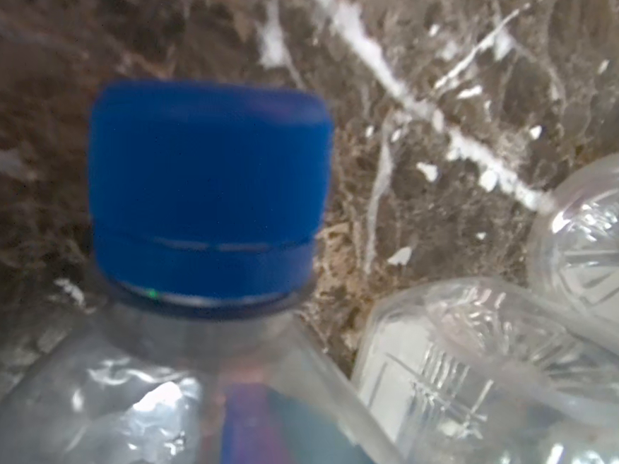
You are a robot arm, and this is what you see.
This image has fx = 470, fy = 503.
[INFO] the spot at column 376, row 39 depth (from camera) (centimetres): 11.6
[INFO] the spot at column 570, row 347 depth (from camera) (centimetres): 13.0
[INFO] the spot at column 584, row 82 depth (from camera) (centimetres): 17.4
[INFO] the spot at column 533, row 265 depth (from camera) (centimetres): 18.1
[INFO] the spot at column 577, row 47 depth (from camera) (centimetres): 16.6
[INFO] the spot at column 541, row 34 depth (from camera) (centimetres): 15.3
